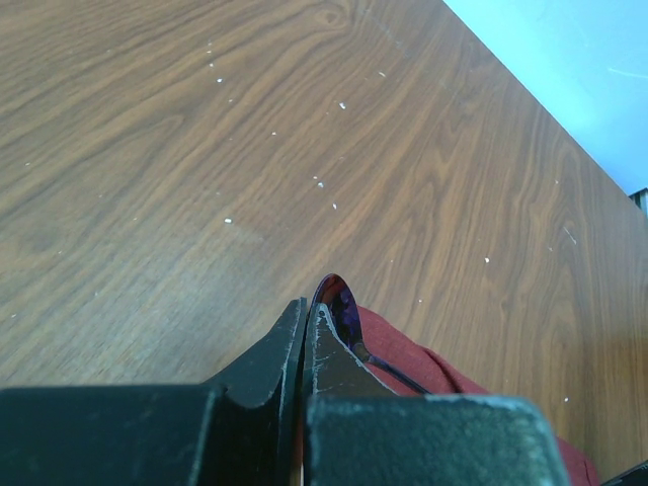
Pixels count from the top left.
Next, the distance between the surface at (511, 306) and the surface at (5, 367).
approx 0.363 meters
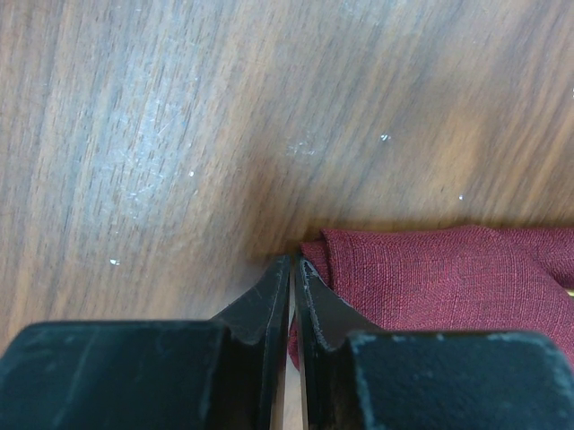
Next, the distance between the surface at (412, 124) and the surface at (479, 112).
approx 0.030 meters
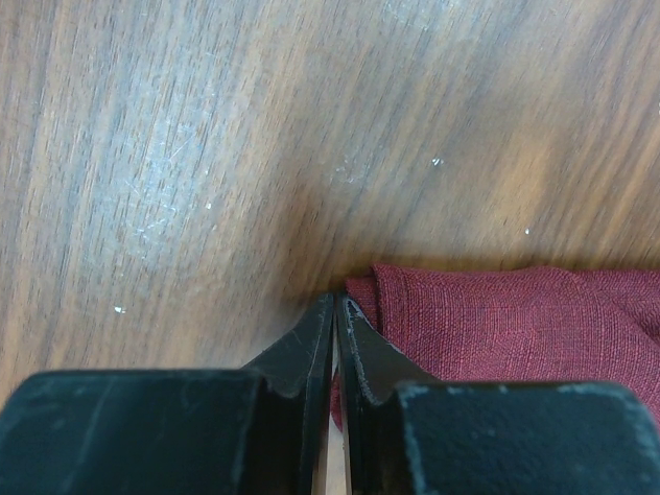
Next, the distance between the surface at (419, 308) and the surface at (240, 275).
approx 0.064 meters
